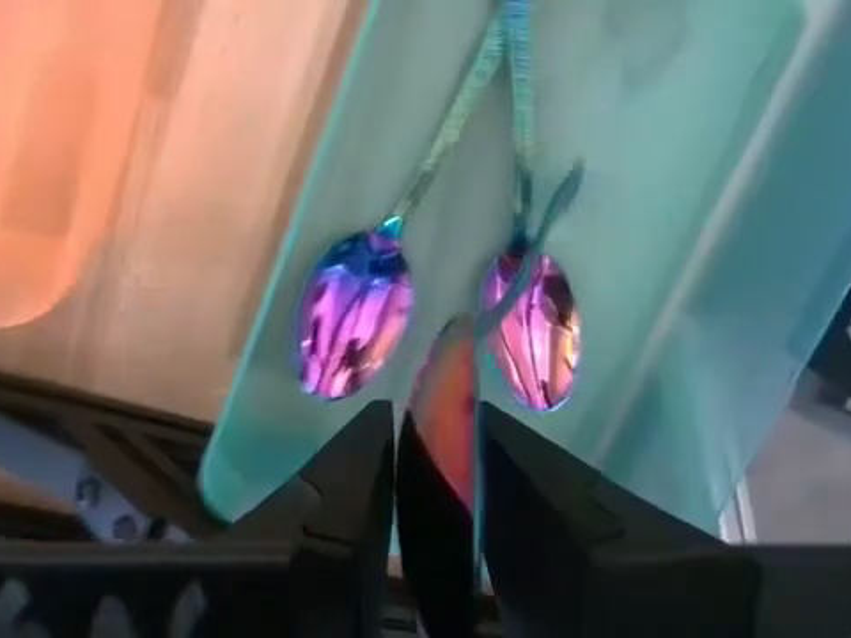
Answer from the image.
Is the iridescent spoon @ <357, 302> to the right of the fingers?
no
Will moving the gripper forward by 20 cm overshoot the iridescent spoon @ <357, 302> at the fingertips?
yes
